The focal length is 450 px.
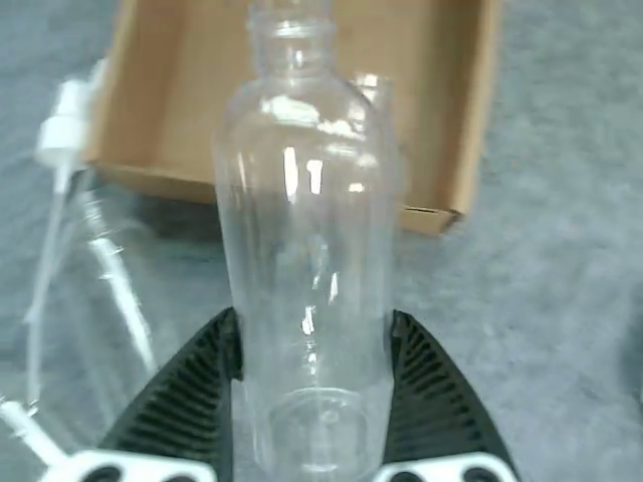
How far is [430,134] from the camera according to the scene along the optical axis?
0.203m

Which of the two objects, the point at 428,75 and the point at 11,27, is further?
the point at 11,27

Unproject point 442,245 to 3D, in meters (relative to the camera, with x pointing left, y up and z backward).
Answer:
(-0.048, -0.002, -0.198)

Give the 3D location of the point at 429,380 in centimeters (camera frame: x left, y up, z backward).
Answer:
(-2.1, -3.1, -10.0)

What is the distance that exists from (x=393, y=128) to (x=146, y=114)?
0.113m

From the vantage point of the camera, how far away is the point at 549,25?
0.696 feet

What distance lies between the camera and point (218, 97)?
217 mm

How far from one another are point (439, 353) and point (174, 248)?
0.143 meters

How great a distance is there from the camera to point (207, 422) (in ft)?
0.290

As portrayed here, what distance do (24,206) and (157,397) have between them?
179 mm

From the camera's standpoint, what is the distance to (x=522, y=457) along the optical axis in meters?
0.181

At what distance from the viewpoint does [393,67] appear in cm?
21.1

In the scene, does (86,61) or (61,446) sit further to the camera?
(86,61)

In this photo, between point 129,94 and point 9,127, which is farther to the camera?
point 9,127

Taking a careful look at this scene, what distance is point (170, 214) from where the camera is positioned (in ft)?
0.696

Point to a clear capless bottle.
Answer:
(306,201)

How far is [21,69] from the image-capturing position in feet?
0.759

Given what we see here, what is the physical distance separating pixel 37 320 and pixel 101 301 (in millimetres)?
31
